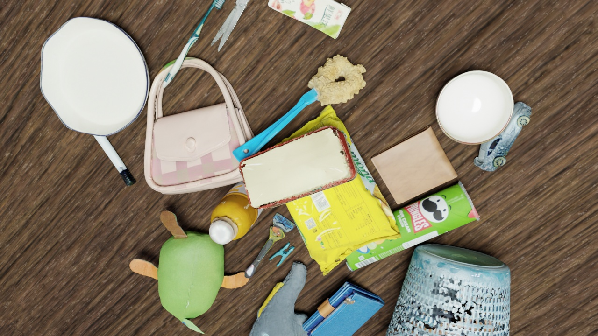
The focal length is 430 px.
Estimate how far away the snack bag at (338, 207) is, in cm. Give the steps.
Edge pixels: (326, 106), (395, 237)
Actual span across the view ≈ 25.0 cm
Span in the image = √((395 - 326)² + (237 - 106)²) = 148 px
Distance from the camera = focal length × actual span / span in the image = 430 × 25.0 / 148 = 72.6 cm
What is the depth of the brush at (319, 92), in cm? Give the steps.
Edge pixels: (239, 161), (346, 57)
Actual span across the view ≈ 24.2 cm
Span in the image = √((346 - 239)² + (161 - 57)²) = 149 px
Distance from the camera = focal length × actual span / span in the image = 430 × 24.2 / 149 = 69.8 cm
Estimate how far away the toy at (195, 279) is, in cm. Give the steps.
Edge pixels: (160, 212), (244, 284)
Actual span across the view ≈ 21.2 cm
Span in the image = √((244 - 160)² + (284 - 212)²) = 111 px
Distance from the camera = focal length × actual span / span in the image = 430 × 21.2 / 111 = 82.1 cm
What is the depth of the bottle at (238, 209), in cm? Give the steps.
Edge pixels: (247, 196), (210, 238)
Actual span across the view ≈ 9.3 cm
Span in the image = √((247 - 210)² + (238 - 196)²) = 56 px
Distance from the camera = focal length × actual span / span in the image = 430 × 9.3 / 56 = 71.4 cm
